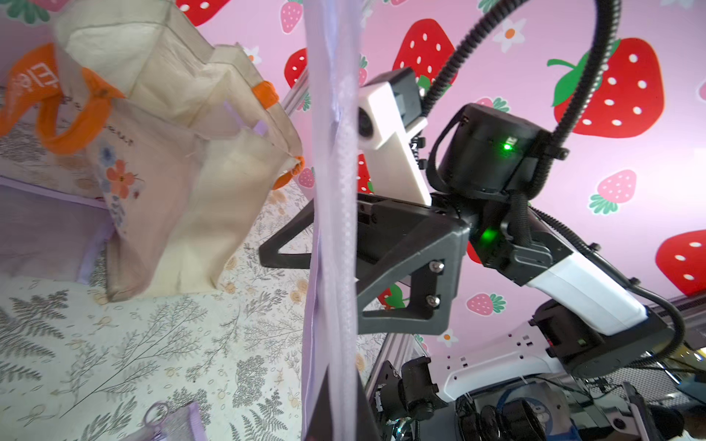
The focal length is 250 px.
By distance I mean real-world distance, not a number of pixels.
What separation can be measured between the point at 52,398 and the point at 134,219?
0.582 ft

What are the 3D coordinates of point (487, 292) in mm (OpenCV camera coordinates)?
(388, 162, 669)

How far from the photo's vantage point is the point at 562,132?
14.8 cm

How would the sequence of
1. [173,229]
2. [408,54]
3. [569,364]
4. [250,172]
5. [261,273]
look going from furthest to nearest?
[408,54]
[261,273]
[569,364]
[250,172]
[173,229]

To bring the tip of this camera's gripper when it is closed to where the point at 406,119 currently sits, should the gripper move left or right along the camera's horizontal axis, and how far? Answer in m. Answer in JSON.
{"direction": "right", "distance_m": 0.038}

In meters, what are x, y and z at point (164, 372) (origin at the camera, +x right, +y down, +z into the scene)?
(-0.226, 0.169, 0.309)

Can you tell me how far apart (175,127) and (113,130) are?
0.101 m

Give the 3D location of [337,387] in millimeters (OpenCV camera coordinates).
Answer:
(-2, 45, 74)

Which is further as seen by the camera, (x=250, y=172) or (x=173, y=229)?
(x=250, y=172)

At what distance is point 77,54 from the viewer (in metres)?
0.258

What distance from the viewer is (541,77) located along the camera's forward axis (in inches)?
21.47

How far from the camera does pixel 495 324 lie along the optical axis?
0.679 meters

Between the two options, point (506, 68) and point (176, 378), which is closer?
point (176, 378)

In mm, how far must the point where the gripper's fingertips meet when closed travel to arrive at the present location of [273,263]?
112

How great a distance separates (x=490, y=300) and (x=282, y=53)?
0.834 m

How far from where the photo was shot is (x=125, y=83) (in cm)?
33.8

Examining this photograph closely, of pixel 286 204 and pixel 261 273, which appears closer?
pixel 261 273

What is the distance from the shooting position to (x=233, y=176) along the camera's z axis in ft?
0.979

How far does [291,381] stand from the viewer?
41.7 centimetres

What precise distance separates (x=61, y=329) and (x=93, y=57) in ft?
0.934

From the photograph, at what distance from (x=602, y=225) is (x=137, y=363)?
880mm

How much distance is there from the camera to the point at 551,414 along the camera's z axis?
0.631 meters

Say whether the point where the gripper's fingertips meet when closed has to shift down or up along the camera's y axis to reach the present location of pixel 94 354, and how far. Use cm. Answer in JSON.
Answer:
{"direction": "down", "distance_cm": 8.1}

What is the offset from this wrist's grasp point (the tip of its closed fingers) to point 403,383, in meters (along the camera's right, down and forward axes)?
(0.119, 0.240, 0.400)

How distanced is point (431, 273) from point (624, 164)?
66.8 centimetres

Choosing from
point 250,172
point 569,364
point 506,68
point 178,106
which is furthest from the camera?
point 506,68

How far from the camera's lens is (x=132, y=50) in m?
0.307
